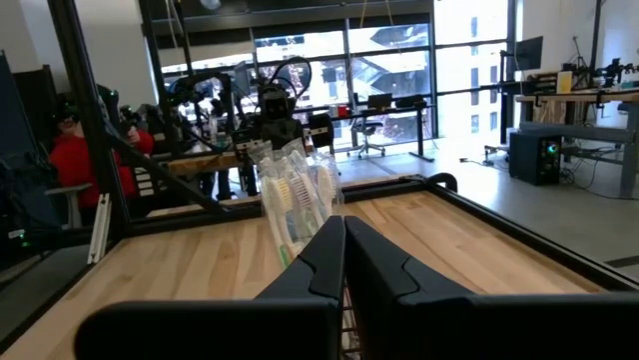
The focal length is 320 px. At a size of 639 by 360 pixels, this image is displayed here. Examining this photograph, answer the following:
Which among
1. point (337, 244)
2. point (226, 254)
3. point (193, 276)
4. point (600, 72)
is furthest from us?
point (600, 72)

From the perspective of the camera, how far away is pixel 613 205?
7.857 feet

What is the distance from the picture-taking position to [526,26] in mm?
4090

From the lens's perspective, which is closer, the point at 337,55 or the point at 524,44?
the point at 524,44

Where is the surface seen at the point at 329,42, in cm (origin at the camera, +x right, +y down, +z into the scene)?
(16.0, -178.7, 430.2)

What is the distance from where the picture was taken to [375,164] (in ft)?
13.371

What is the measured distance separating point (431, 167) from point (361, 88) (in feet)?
5.112

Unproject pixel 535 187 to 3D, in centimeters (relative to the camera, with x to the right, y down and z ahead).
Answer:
(197.1, 9.0, 291.9)

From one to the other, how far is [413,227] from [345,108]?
371.6cm

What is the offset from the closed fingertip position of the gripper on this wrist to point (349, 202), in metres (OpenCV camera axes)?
(0.065, 0.040, 0.665)

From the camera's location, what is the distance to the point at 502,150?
3.719 metres

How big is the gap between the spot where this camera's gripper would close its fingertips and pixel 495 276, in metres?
0.416

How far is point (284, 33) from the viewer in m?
4.181

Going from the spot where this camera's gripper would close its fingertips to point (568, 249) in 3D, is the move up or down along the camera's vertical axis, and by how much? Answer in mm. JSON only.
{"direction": "down", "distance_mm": 81}

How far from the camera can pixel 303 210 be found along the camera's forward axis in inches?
14.63

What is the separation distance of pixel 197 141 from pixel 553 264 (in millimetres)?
1987

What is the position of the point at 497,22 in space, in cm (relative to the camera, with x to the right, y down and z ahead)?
(247.4, -212.9, 443.0)

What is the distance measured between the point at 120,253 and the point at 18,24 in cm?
387.7

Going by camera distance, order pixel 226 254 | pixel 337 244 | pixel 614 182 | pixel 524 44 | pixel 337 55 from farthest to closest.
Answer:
pixel 337 55 > pixel 524 44 > pixel 614 182 > pixel 226 254 > pixel 337 244

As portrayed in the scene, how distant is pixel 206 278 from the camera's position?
20.13 inches

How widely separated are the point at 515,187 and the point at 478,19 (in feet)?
8.849

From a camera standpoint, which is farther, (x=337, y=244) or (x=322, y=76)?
(x=322, y=76)

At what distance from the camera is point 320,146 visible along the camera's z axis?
609mm

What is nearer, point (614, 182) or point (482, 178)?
point (614, 182)

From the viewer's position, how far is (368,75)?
4.499 metres

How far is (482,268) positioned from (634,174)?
3006mm

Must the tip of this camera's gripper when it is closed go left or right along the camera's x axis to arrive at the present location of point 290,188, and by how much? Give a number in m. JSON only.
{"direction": "left", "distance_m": 0.042}
